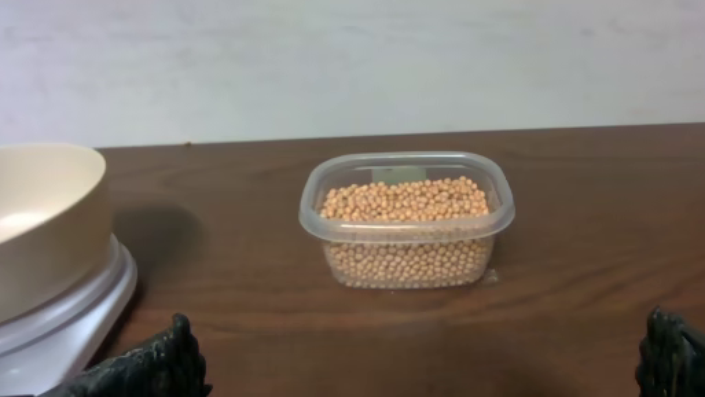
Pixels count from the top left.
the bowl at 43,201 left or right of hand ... left
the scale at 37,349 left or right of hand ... left
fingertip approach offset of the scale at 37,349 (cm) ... 14.0
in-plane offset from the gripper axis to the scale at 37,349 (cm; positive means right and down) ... (-23.6, 12.6)
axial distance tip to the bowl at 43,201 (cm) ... 24.7
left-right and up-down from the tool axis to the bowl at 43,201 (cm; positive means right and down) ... (-29.7, 7.2)
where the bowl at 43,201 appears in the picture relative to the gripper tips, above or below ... above
